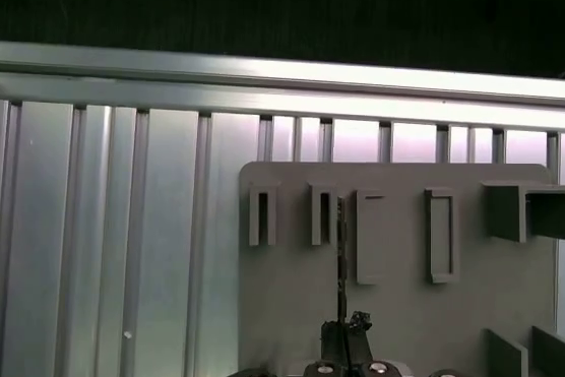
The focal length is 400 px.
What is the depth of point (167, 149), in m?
0.257
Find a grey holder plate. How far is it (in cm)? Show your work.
Location: (451, 245)
Edge pixels: (240, 283), (555, 285)
Size in pixels = sqrt((555 - 240)**2 + (285 - 283)**2) = 315 px
Real size ~ 20.9 cm
Distance from the camera = focal length * real size / size in pixels = 400 * 20.9 / 315 = 26.5 cm
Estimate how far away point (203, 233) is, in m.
0.256
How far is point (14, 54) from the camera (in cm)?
25.0
